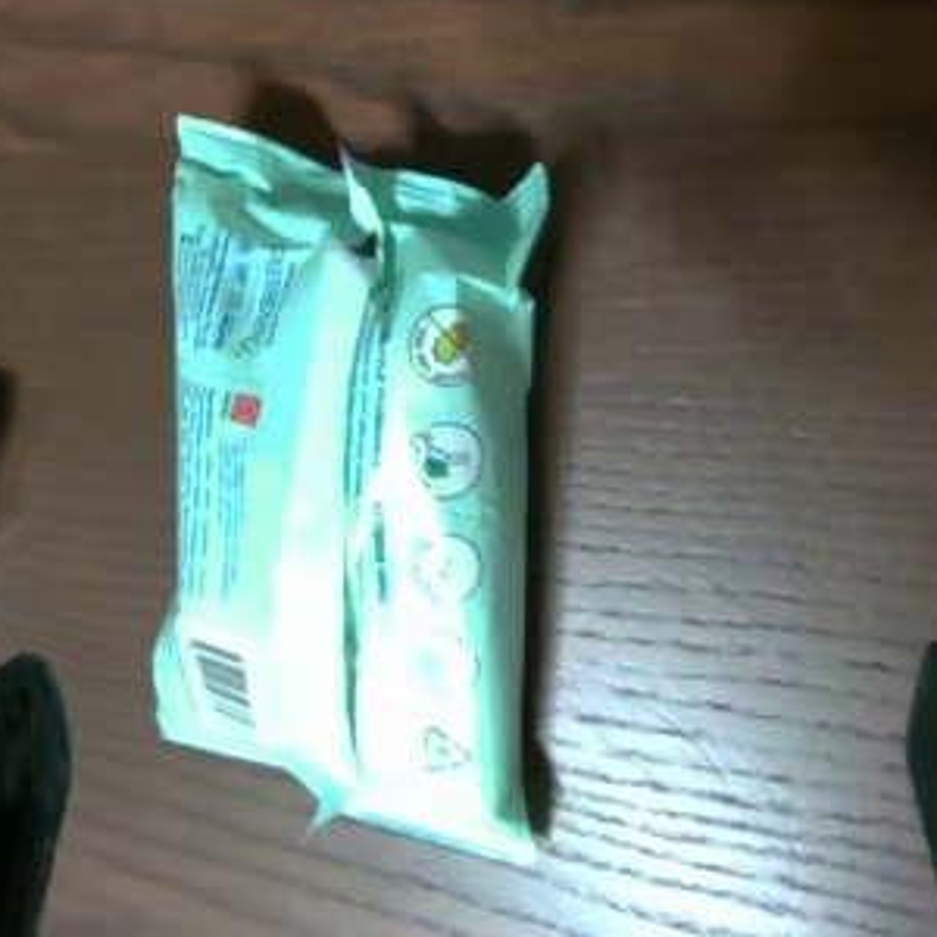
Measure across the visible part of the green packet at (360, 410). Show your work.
Actual size ≈ 12.3 cm
Opposite edges: (342, 812), (371, 169)
Size in the image = √((371 - 342)² + (812 - 169)²) = 644 px
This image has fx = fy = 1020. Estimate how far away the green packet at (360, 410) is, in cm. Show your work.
Distance from the camera = focal length · actual size / size in the image = 1020 · 12.3 / 644 = 19.5 cm
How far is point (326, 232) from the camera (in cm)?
17.7
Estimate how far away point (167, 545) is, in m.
0.22
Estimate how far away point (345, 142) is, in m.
0.20
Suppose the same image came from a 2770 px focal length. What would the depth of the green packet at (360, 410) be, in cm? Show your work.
Distance from the camera = focal length · actual size / size in the image = 2770 · 12.3 / 644 = 52.9 cm
